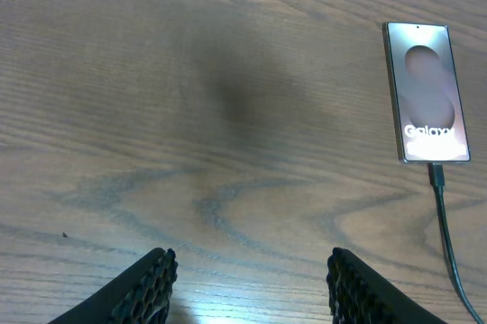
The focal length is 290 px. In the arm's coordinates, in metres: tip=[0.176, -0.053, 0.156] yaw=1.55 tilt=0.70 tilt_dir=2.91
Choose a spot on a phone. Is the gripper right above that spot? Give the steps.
Phone: pixel (427, 104)
Spot straight below the gripper: (217, 243)
Gap right in the image ≈ 0.215 m
Gap up in the image ≈ 0.143 m
Image right, in the arm's axes = (cos(yaw), sin(yaw)) = (cos(1.55), sin(1.55)) = (0.021, 1.000)
Image up, in the arm's axes = (-sin(yaw), cos(yaw)) = (-1.000, 0.021)
Move = gap right · image right + gap up · image up = 0.215 · (0.021, 1.000) + 0.143 · (-1.000, 0.021) = (-0.138, 0.218) m
Target = tip + move = (0.176, -0.053) + (-0.138, 0.218) = (0.038, 0.165) m
Length of the move = √((-0.138)² + 0.218²) = 0.258 m
Lined up (within 0.02 m)? 0.258 ≥ 0.02, so no
